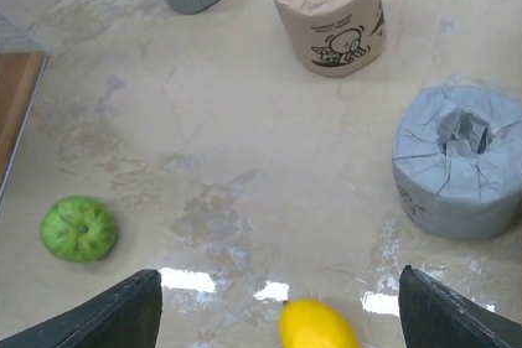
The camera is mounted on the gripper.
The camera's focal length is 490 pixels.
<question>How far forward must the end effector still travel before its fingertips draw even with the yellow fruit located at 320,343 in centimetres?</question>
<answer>roughly 10.1 centimeters</answer>
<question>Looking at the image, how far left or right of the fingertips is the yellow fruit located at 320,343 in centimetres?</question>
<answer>3.3 centimeters right</answer>
